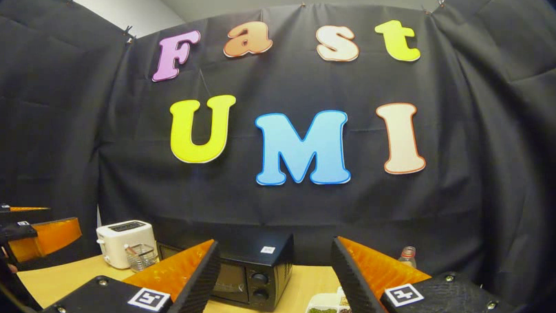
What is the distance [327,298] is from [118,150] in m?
1.140

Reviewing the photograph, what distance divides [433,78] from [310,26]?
2.025 feet

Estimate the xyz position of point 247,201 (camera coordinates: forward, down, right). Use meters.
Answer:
(0.788, 0.187, -0.111)

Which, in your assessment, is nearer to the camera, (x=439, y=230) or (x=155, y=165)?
(x=439, y=230)

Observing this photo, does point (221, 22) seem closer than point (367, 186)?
No

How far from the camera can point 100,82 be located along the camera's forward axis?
914 millimetres

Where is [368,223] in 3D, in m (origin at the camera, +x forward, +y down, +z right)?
(0.677, 0.262, 0.309)

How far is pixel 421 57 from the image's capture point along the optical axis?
0.735m

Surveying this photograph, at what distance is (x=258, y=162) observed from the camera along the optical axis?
80.2cm

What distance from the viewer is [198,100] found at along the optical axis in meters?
0.895

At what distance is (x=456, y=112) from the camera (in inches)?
26.14

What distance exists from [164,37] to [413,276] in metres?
1.511

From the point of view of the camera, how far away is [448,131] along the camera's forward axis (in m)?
0.664

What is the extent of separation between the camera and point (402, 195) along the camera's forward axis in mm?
668

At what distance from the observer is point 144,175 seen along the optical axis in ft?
2.911

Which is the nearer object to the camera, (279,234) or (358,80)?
(279,234)

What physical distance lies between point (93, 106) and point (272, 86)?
102.3 cm

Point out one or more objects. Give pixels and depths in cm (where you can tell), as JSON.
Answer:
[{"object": "oven", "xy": [249, 281], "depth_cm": 40.8}, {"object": "clear ribbed holder", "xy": [142, 256]}]
